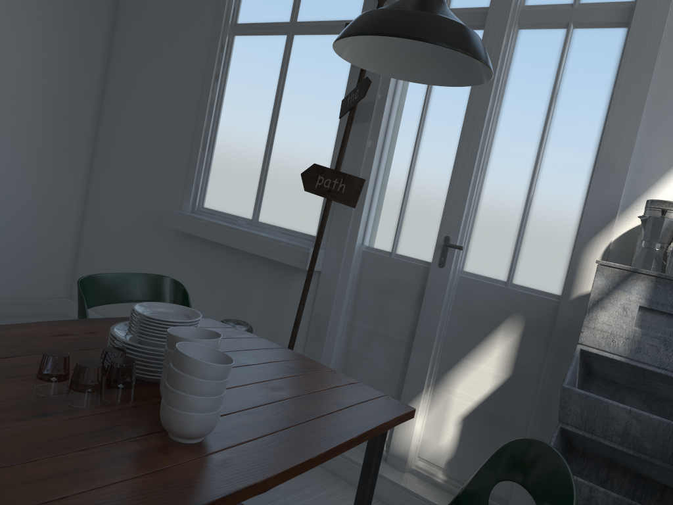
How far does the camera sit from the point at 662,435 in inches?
75.5

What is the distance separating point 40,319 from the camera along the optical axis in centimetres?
513

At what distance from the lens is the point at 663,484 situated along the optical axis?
216 centimetres

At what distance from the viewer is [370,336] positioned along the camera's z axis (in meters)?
3.51

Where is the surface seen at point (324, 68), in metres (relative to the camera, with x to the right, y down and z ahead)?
(-0.08, -1.28, 3.83)

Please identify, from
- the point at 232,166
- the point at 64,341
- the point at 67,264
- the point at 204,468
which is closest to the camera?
the point at 204,468

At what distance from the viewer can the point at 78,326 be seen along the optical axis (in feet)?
6.69

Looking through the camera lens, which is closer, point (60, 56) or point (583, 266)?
point (583, 266)

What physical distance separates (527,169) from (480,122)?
1.15 ft

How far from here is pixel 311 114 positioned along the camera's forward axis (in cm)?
388

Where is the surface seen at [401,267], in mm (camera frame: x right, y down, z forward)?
(377, 28, 3395)

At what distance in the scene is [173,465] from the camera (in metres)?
1.24

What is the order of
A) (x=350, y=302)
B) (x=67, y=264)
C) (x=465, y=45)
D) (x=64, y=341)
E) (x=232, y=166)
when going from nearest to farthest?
(x=64, y=341) → (x=465, y=45) → (x=350, y=302) → (x=232, y=166) → (x=67, y=264)

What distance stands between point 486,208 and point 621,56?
0.94 metres

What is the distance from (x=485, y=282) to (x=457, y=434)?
0.84 meters

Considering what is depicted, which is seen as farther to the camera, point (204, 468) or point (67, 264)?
point (67, 264)

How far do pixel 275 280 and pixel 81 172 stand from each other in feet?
8.37

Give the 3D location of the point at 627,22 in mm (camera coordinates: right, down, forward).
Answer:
(1361, -1124, 2727)

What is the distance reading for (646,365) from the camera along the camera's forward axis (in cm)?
200

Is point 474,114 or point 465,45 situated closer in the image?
point 465,45

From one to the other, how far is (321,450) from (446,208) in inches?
78.1

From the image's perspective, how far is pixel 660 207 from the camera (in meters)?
2.36

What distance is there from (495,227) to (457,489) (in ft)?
4.62
